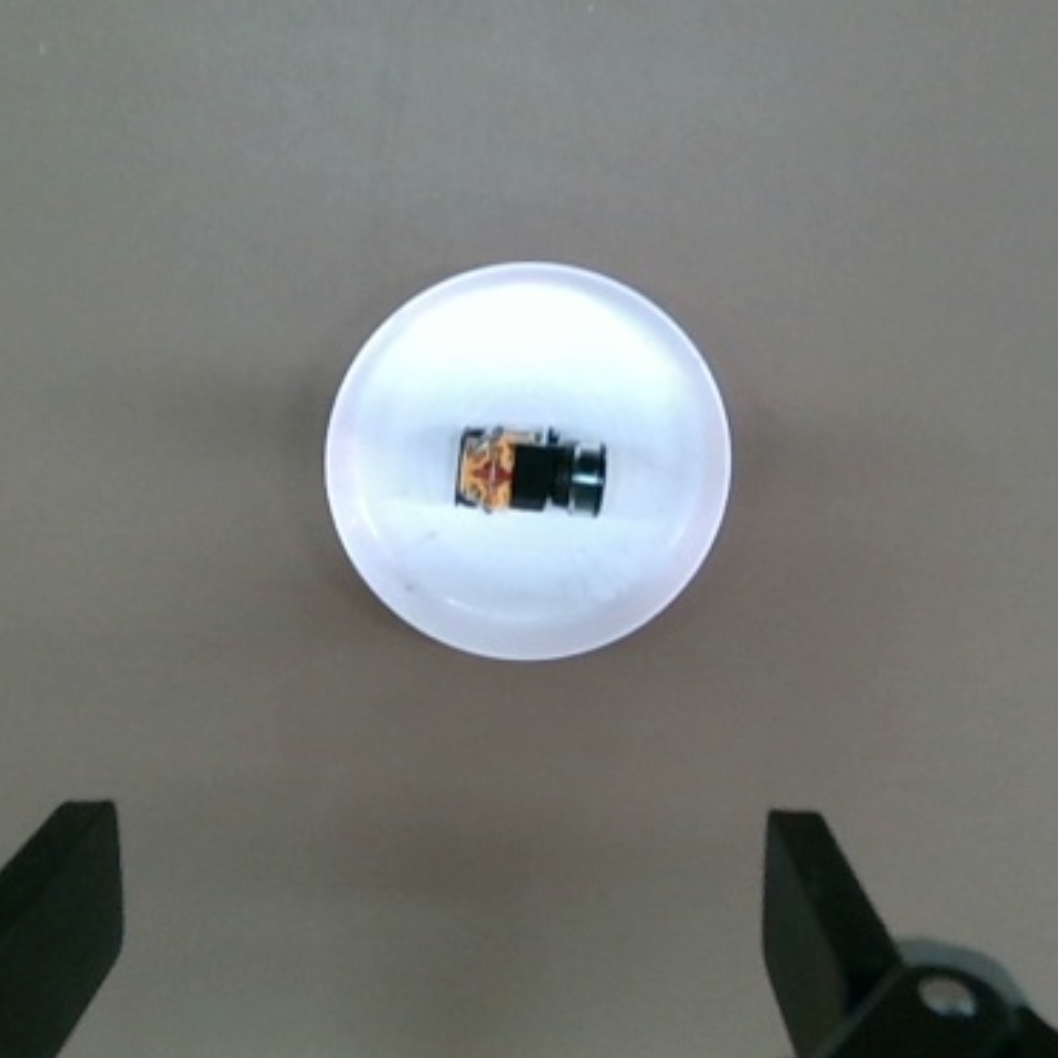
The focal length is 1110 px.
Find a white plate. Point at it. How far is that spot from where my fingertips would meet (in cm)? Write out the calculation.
Where the fingertips would meet: pixel (452, 837), depth ≈ 16.4 cm
White plate: pixel (527, 345), depth ≈ 50.1 cm
Ahead = object depth - fingertip depth = 50.1 - 16.4 = 33.7 cm
Right of the fingertips ≈ 1.2 cm
Down from the fingertips ≈ -10.1 cm
Distance = √(ahead² + right² + down²) = √(33.7² + 1.2² + (-10.1)²) = 35.2 cm
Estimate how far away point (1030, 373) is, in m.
0.516
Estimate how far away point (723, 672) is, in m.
0.537
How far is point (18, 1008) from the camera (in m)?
0.120
